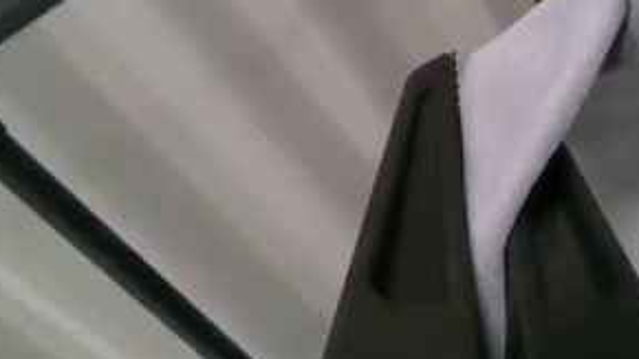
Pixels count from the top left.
What distance separates the point at (221, 311) from the camera? Somewhere near 1.271 meters.
How far does the point at (93, 73) lie from the point of view of this shot? The camera is 0.981 meters from the point at (93, 73).
the point at (9, 5) vs the point at (327, 29), which is further away I think the point at (327, 29).
For this image, is the camera closer to the point at (31, 181) or not, when compared with the point at (344, 155)? Yes.
What's the length of the vector from the point at (31, 181) to the point at (93, 73)? Approximately 0.603 meters.
Between the point at (344, 155) and the point at (298, 351), how far is it? 0.412 meters
What is the Euclidean distance between the point at (221, 311) and the point at (9, 5)? approx 0.966 meters
what is distance of the point at (298, 351) to the camera Approximately 1.357 meters.
